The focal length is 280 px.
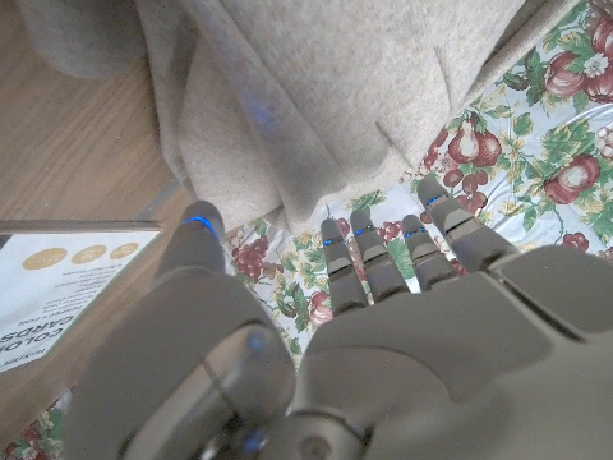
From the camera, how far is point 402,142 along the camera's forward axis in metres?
0.177

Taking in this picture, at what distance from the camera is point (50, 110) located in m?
0.199

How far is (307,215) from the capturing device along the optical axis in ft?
0.669

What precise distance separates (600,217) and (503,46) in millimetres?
468

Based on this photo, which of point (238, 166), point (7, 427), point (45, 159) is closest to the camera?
point (238, 166)

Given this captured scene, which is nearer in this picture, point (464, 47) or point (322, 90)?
point (322, 90)

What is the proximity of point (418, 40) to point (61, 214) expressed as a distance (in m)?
0.309

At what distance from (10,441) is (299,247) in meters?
0.849

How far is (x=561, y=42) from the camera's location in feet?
1.452

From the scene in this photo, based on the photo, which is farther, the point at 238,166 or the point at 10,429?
the point at 10,429

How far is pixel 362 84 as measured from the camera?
0.394ft

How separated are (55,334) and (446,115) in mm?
535

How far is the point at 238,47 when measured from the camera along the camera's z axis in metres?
0.084

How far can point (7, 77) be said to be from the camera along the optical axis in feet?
0.567

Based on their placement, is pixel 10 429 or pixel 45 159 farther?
pixel 10 429

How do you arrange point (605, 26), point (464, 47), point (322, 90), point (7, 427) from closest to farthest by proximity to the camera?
point (322, 90)
point (464, 47)
point (605, 26)
point (7, 427)

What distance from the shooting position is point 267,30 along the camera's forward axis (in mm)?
82

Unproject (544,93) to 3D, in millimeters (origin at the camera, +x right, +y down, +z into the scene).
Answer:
(418, -219, 464)

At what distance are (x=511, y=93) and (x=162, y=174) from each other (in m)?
0.573

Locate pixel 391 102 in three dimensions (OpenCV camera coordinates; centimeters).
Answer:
(4.4, -5.9, 14.2)

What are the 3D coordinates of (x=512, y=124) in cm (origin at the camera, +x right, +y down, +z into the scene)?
(37.4, -17.5, 48.4)

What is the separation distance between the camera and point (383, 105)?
0.139 m

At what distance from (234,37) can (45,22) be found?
0.128 meters
